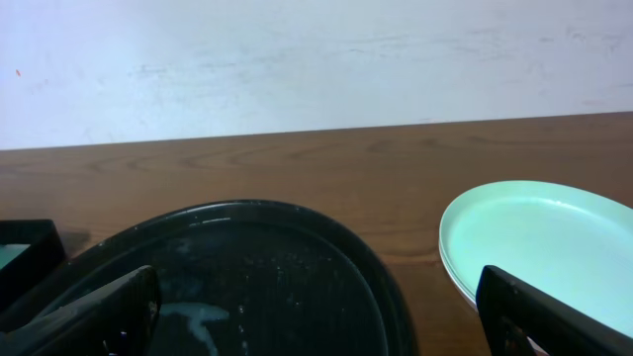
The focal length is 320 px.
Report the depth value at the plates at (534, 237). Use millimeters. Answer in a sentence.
Along the camera's viewing axis, the plates at (534, 237) is 300 millimeters out.
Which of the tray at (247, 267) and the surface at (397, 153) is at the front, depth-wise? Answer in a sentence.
Of the surface at (397, 153) and the tray at (247, 267), the one nearer the lens is the tray at (247, 267).
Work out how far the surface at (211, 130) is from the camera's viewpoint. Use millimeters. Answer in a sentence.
The range from the camera to the surface at (211, 130) is 642 millimeters.
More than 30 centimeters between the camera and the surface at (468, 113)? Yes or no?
yes
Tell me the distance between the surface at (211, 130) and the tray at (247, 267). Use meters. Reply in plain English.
Straight-line distance, the surface at (211, 130) to the tray at (247, 267): 0.393 meters.
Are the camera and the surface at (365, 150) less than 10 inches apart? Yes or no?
no
